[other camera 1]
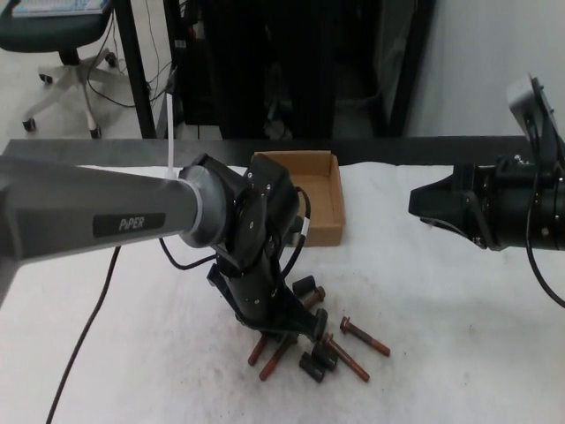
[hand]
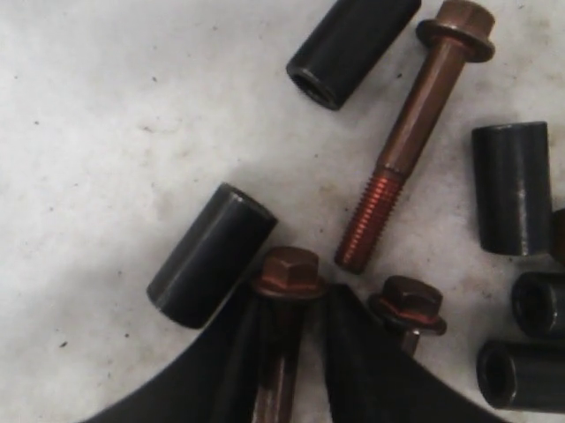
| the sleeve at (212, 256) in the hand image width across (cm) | 1.6 |
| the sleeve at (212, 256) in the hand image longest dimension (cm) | 3.3 |
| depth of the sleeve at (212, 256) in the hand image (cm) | 10.0 |
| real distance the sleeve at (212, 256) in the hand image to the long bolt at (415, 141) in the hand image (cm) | 5.7 |
